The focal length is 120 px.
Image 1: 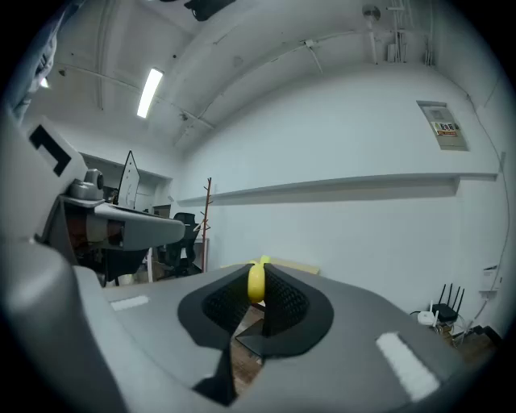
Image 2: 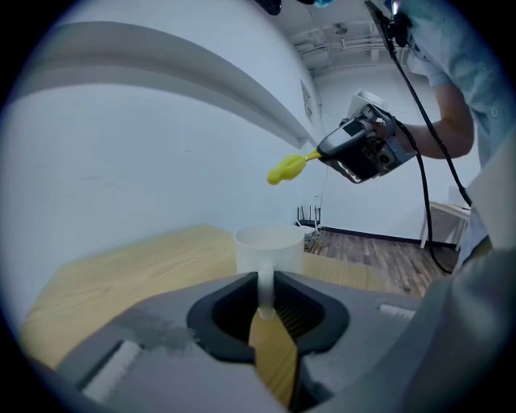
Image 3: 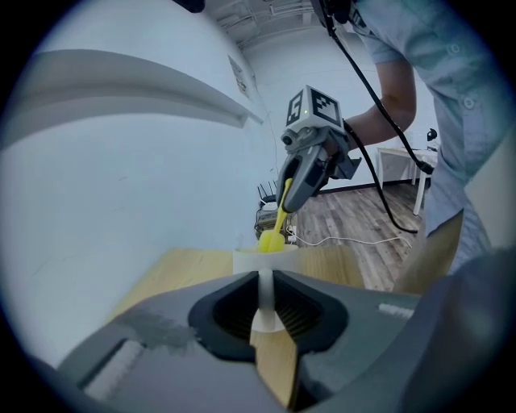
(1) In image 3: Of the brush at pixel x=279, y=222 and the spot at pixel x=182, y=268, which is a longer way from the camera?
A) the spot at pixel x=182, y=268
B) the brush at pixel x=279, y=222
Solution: A
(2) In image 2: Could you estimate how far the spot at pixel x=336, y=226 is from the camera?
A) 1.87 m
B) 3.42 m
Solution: A
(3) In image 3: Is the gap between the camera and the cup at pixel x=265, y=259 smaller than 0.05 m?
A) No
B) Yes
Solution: A
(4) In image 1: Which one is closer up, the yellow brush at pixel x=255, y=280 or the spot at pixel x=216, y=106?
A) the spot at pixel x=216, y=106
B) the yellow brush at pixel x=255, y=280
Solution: B
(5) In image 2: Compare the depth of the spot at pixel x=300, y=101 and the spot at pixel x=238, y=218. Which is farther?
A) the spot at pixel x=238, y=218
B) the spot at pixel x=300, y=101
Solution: B
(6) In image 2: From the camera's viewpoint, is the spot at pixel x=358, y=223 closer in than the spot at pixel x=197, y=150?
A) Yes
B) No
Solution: B
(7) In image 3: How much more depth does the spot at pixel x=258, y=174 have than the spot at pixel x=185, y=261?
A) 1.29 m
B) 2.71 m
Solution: A
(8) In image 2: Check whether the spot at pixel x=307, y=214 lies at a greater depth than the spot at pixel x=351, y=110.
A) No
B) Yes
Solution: B
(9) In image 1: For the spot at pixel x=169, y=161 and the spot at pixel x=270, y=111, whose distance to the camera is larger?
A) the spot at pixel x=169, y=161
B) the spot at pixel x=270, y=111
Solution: A
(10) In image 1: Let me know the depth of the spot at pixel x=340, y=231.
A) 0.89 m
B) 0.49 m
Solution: A
